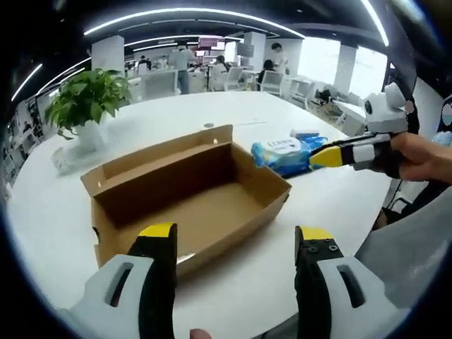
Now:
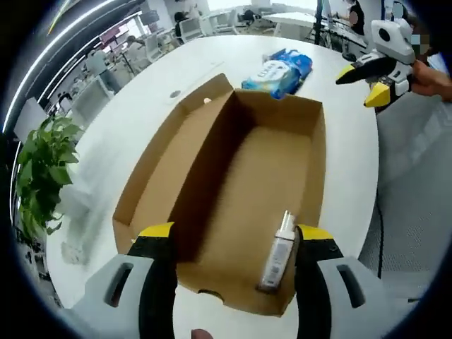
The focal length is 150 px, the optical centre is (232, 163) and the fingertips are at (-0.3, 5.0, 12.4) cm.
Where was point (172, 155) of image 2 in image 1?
[163, 162]
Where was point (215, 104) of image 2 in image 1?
[212, 145]
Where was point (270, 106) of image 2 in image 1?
[249, 169]
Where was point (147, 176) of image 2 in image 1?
[139, 163]
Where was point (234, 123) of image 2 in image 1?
[220, 170]
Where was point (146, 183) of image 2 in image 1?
[136, 166]
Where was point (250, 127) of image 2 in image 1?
[231, 180]
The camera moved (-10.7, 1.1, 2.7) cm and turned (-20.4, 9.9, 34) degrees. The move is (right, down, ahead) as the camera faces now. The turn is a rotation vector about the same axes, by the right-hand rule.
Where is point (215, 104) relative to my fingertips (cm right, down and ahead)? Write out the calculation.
Match in image 1: (212, 145)
Lens distortion: small
With the camera's turn undone = (212, 145) rotated by (20.4, -9.9, -34) degrees = (158, 113)
Shift in x = 158 - 215 = -57 px
Pixels from centre = 158 - 232 = -74 px
Depth = (focal length * move right - pixels from centre * move ahead) / shift = (150 * (-10.7) - (-74) * 2.7) / (-57) = (-1605 - (-199.8)) / (-57) = -1405.2 / (-57) = 24.7 cm
Right of the camera ≈ -2.9 cm
Down from the camera ≈ -10.3 cm
Offset = (right, down, depth) - fingertips = (-2.9, -10.3, 24.7) - (-0.3, 5.0, 12.4) = (-2.6, -15.3, 12.3) cm
Between the fingers? no
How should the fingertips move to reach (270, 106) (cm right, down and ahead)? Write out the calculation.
Match in image 1: (249, 169)
Lens distortion: small
With the camera's turn undone = (249, 169) rotated by (20.4, -9.9, -34) degrees = (209, 114)
Shift in x = 209 - 270 = -61 px
Pixels from centre = 209 - 232 = -23 px
Depth = (focal length * move right - pixels from centre * move ahead) / shift = (150 * (-10.7) - (-23) * 2.7) / (-61) = (-1605 - (-62.1)) / (-61) = -1542.9 / (-61) = 25.3 cm
Right of the camera ≈ 6.8 cm
Down from the camera ≈ -10.4 cm
Offset = (right, down, depth) - fingertips = (6.8, -10.4, 25.3) - (-0.3, 5.0, 12.4) = (7.1, -15.4, 12.9) cm
Between the fingers? no
